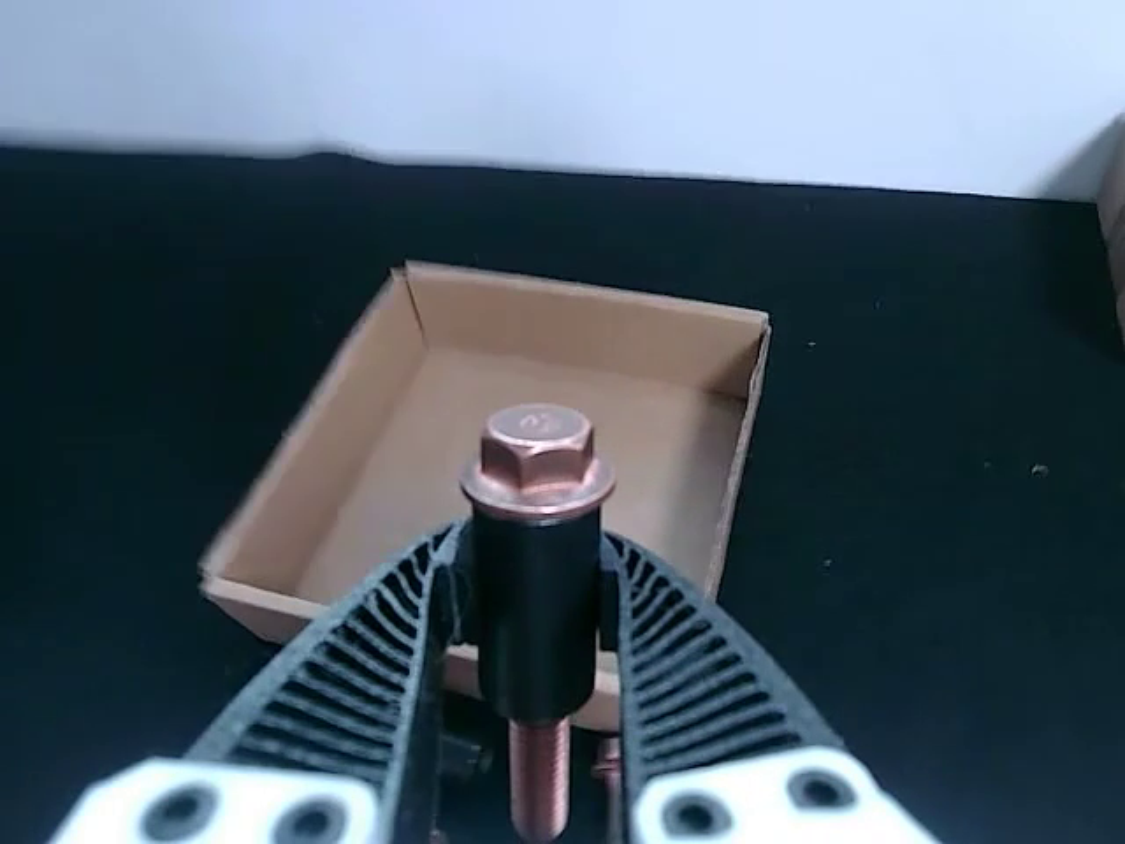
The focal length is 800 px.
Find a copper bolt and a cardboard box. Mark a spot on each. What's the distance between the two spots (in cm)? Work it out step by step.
Copper bolt: at (537, 748), depth ≈ 13.4 cm
Cardboard box: at (450, 347), depth ≈ 36.4 cm
Offset in the image plane ≈ 9.6 cm
Depth offset = 36.4 − 13.4 = 23.0 cm
Straight-line distance = √(offset in the image plane² + depth offset²) = √(9.6² + 23.0²) = 24.9 cm
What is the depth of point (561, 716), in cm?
12.9
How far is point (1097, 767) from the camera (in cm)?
22.8
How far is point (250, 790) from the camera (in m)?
0.073
